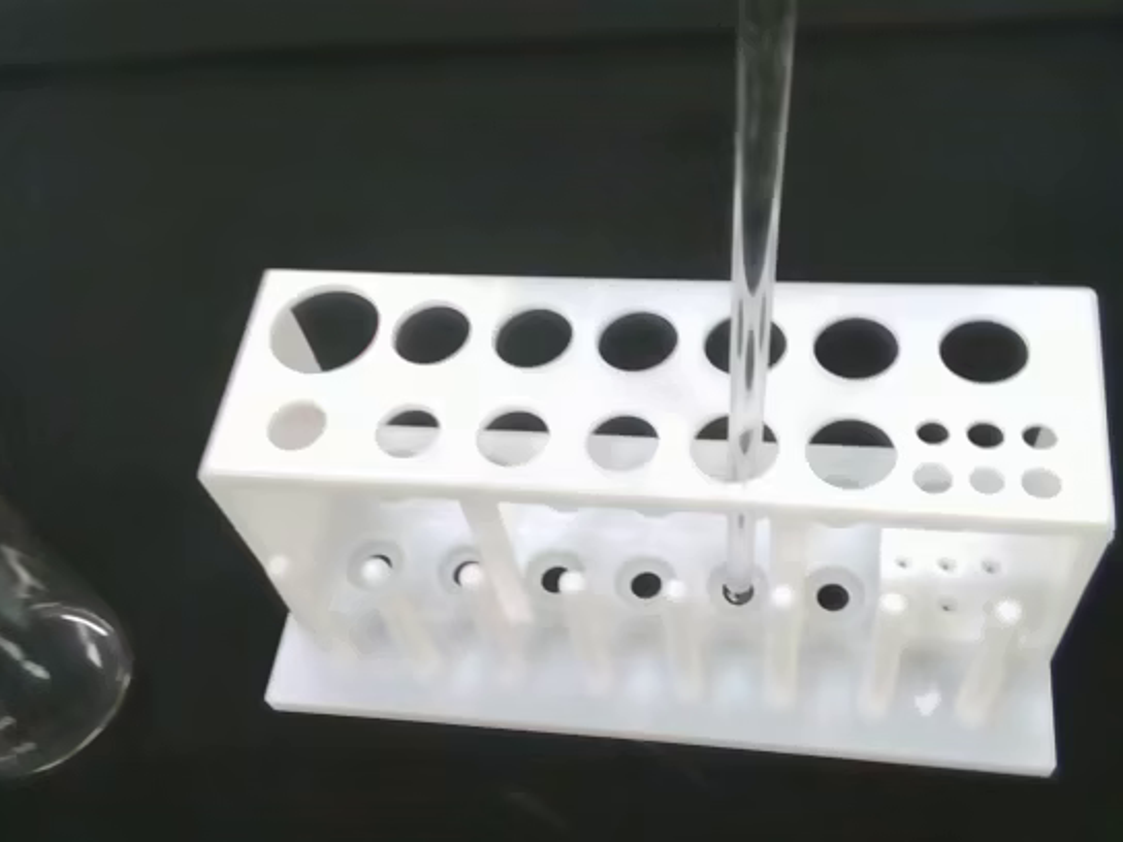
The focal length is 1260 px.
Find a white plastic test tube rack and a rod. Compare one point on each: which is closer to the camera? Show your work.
White plastic test tube rack: pixel (465, 469), depth ≈ 31.9 cm
Rod: pixel (746, 362), depth ≈ 26.4 cm
Depths: 26.4 < 31.9
Closer to the camera: rod
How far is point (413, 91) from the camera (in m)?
0.526
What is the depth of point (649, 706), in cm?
36.9
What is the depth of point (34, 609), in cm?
35.2
